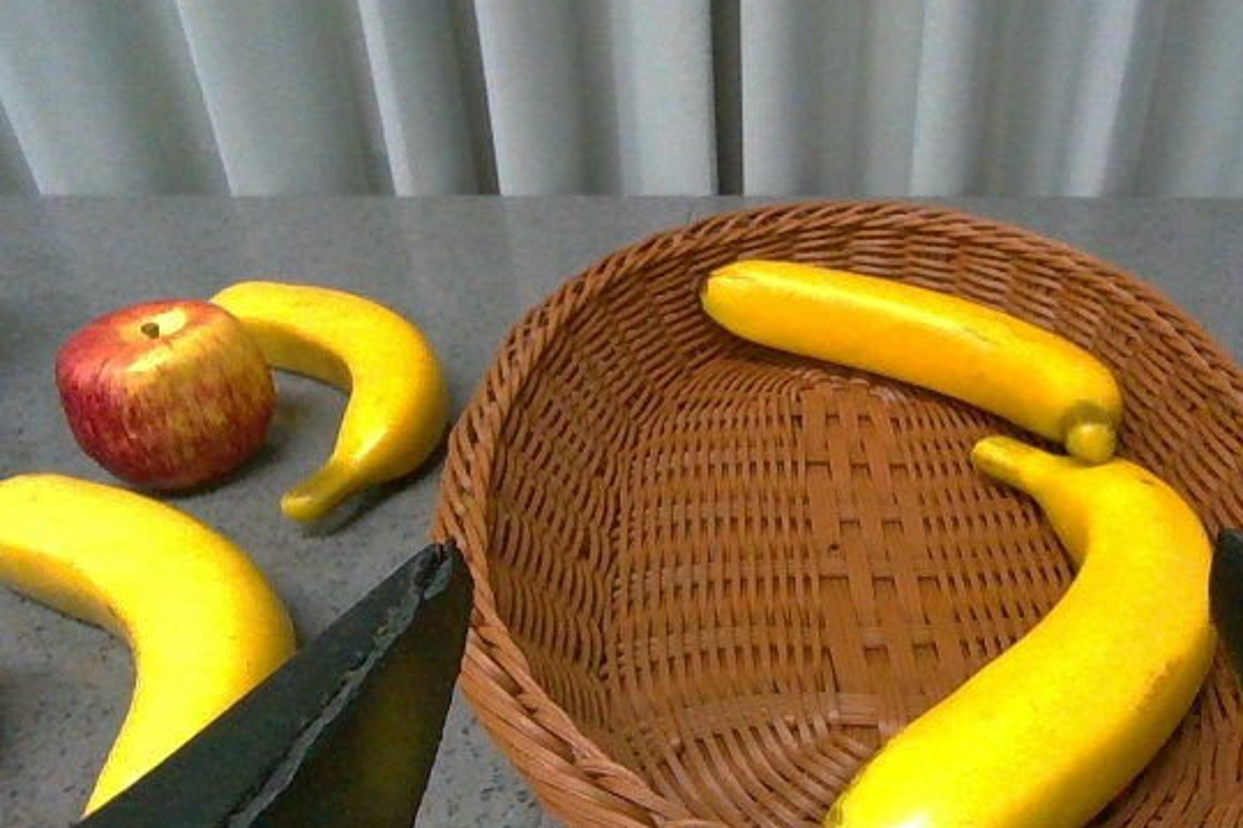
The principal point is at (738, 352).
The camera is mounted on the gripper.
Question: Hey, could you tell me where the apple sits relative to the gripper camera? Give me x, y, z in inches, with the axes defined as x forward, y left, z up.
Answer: (13.4, 8.4, -0.5)

